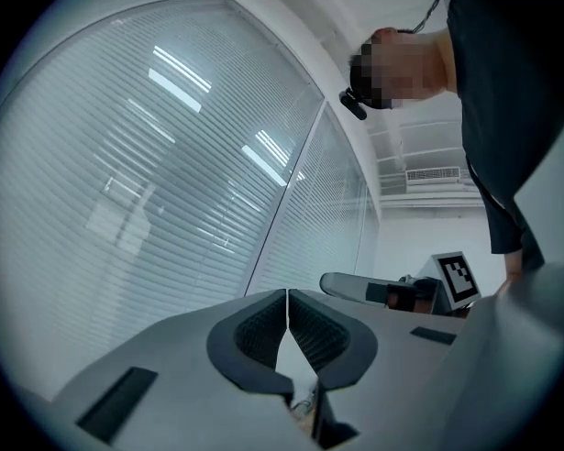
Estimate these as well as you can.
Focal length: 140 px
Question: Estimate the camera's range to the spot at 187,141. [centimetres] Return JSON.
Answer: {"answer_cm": 28.7}

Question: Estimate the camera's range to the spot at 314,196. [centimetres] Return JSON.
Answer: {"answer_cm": 67.0}

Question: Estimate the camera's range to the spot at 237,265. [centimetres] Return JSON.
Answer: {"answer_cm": 40.7}

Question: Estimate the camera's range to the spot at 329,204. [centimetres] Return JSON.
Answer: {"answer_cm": 78.4}

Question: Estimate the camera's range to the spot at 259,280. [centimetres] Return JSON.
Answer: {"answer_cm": 45.9}

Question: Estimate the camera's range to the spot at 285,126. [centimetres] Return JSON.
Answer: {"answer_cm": 52.4}

